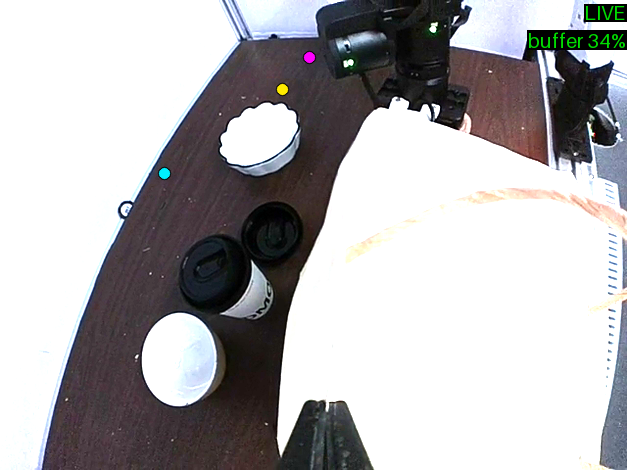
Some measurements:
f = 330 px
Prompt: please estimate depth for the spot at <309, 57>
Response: 62.8 centimetres

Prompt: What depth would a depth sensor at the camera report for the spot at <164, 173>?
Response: 58.2 centimetres

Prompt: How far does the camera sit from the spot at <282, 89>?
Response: 59.9 centimetres

